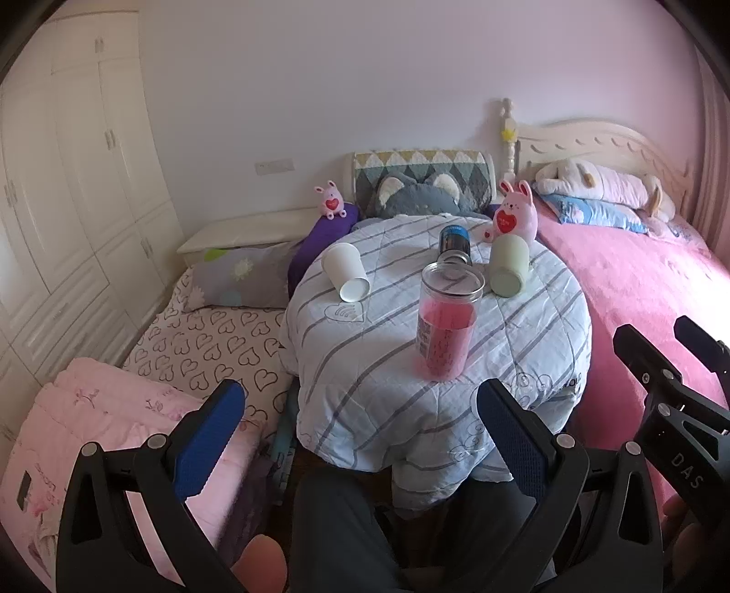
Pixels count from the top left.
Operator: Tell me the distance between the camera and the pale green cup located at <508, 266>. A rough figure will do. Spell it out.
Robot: forty-one centimetres
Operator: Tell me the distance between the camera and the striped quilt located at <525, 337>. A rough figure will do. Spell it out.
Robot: thirty-five centimetres
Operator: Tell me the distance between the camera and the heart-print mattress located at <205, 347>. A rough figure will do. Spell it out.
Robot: one hundred four centimetres
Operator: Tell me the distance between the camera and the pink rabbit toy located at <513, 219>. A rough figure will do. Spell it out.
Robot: fifty-three centimetres
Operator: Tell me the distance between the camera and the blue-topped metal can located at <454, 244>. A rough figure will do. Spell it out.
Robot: forty-eight centimetres
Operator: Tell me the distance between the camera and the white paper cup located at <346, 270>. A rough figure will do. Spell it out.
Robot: forty-six centimetres
